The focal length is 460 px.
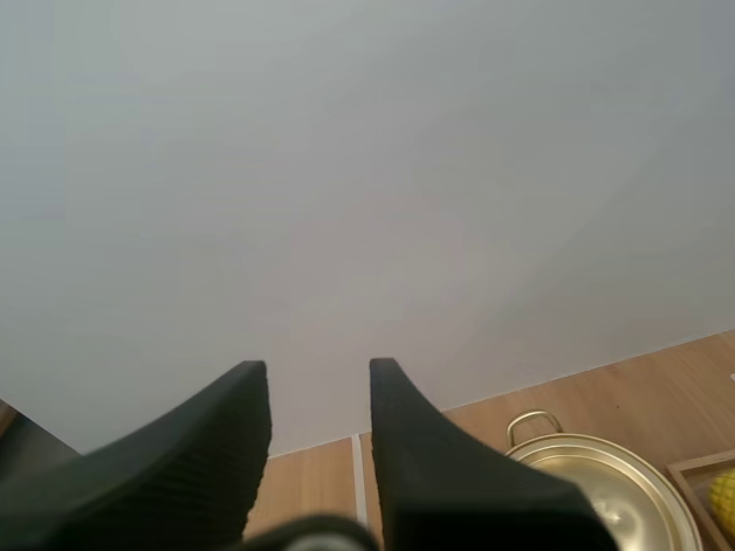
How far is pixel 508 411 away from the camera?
0.559m

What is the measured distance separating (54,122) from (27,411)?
0.377m

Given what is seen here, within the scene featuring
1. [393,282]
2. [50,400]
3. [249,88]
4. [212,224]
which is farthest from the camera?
[50,400]

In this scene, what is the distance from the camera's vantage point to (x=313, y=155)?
1.251 feet

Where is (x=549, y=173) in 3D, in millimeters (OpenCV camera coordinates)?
(163, -91, 404)

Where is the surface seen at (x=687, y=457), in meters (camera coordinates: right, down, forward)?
(0.321, 0.184, 0.448)

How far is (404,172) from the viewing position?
395mm

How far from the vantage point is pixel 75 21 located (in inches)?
12.37

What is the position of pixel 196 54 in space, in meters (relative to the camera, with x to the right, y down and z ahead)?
(-0.125, -0.161, 0.331)

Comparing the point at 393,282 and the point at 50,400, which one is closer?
the point at 393,282

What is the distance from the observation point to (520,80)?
35.5 centimetres

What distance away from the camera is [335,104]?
14.09 inches

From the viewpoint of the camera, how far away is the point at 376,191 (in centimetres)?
40.4

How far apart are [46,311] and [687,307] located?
0.692 metres

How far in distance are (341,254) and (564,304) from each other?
0.834ft

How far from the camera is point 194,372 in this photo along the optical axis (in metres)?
0.521

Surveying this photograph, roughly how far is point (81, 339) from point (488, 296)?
1.427 ft

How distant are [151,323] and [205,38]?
0.289 m

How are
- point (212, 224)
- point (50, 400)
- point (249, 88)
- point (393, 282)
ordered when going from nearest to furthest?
point (249, 88), point (212, 224), point (393, 282), point (50, 400)

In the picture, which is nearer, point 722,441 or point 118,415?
point 722,441

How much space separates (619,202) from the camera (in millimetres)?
426

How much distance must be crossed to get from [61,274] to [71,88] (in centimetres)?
18.2

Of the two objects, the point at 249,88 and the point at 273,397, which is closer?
the point at 249,88
